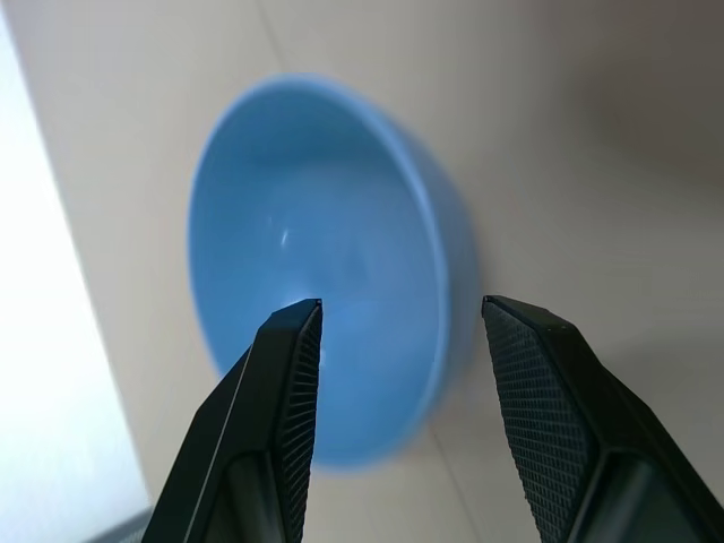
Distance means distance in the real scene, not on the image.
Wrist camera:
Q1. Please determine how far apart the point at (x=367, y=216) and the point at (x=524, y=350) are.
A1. ~128 millimetres

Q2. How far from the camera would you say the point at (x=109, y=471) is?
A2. ~597 millimetres

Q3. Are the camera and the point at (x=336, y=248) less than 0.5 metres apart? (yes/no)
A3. yes

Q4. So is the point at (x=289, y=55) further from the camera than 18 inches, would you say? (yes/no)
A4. no

